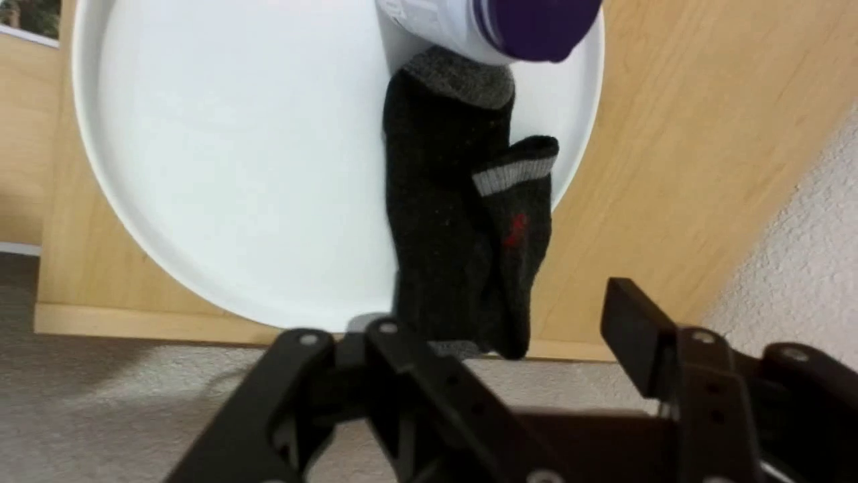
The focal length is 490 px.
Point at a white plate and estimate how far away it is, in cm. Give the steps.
Pixel: (230, 88)
Edge pixels: (92, 165), (383, 165)
Size in pixels = 383 - 92 = 291 px
Actual size ≈ 13.6 cm
Distance = focal length · actual size / size in pixels = 490 · 13.6 / 291 = 22.9 cm
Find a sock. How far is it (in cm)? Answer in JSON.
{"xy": [513, 176], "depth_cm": 27.0}
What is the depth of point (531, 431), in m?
0.08
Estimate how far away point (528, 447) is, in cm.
7.5
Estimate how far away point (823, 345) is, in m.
0.42
